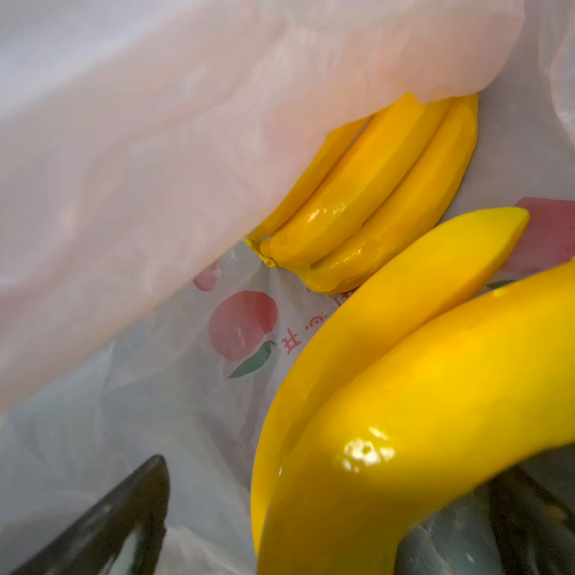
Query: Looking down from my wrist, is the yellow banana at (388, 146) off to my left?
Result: No.
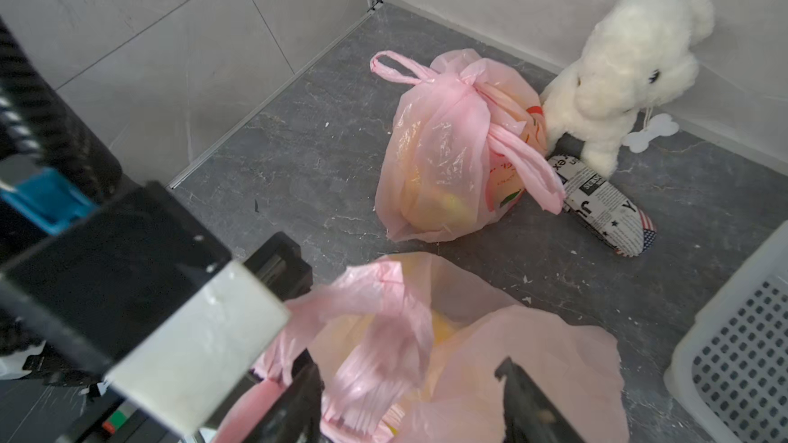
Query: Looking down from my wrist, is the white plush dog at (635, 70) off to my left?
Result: No.
